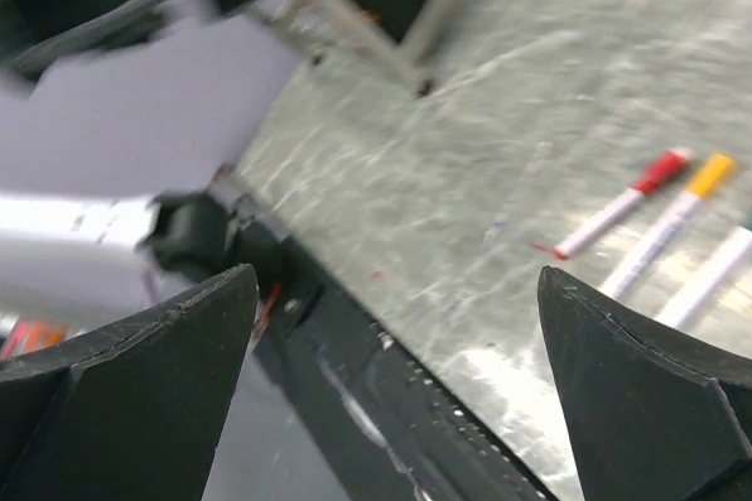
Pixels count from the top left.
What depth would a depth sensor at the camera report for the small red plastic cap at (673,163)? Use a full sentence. The distance from the camera to the small red plastic cap at (673,163) is 323mm.
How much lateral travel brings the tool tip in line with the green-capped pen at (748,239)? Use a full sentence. In the left-right direction, the green-capped pen at (748,239) is displaced from the claw by 202mm right.
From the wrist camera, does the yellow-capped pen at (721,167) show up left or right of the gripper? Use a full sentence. From the hand's current position, the yellow-capped pen at (721,167) is to the right.
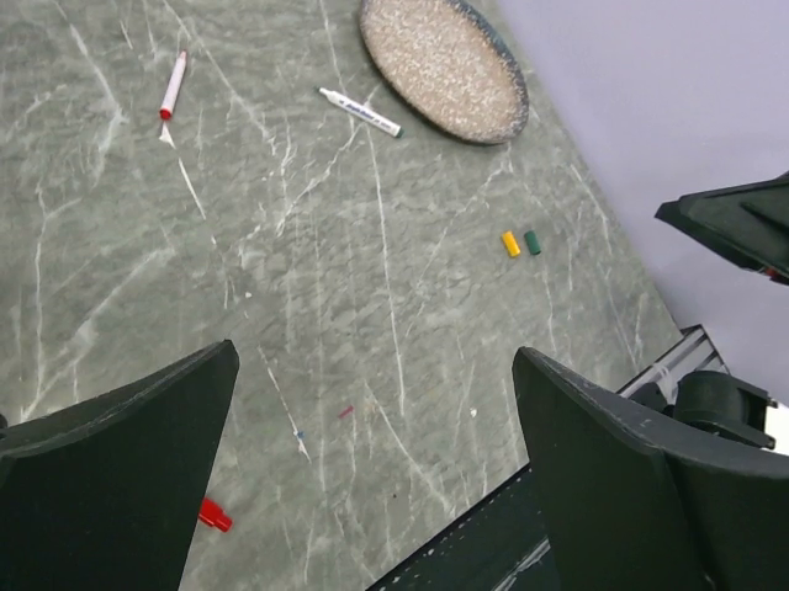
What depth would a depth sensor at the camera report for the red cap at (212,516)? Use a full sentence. The distance from the camera to the red cap at (212,516) is 331mm.
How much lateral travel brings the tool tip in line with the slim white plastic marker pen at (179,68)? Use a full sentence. In the left-right direction, the slim white plastic marker pen at (179,68) is displaced from the claw by 199mm left.
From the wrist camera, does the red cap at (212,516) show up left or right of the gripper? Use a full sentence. From the hand's current position, the red cap at (212,516) is to the left.
